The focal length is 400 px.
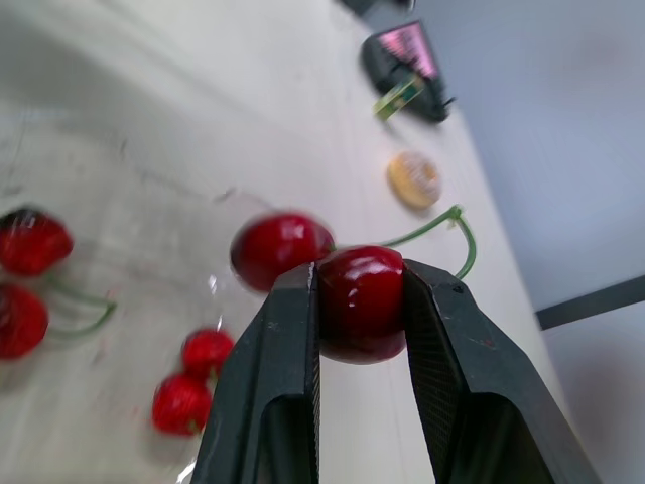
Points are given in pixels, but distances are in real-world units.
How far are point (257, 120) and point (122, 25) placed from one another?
0.128 m

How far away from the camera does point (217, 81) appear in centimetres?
35.5

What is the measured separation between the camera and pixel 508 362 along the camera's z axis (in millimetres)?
62

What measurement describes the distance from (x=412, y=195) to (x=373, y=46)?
0.259m

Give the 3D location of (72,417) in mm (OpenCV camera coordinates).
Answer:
(-113, 78, 174)

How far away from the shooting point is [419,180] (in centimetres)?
48.0

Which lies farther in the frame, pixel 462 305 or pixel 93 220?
pixel 93 220

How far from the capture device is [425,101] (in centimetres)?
65.2

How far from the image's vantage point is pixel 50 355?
0.589 ft

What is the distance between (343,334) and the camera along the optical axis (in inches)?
3.50

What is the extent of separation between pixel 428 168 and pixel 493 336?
18.41 inches

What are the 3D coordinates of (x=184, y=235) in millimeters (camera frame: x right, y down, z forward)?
(-92, -5, 260)

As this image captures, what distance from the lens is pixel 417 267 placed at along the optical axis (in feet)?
0.301

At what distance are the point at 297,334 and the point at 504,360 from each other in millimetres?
34

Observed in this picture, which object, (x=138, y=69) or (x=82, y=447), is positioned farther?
(x=138, y=69)

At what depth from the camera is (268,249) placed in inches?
4.07

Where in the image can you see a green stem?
[456,213]

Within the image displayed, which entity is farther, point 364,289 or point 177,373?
point 177,373
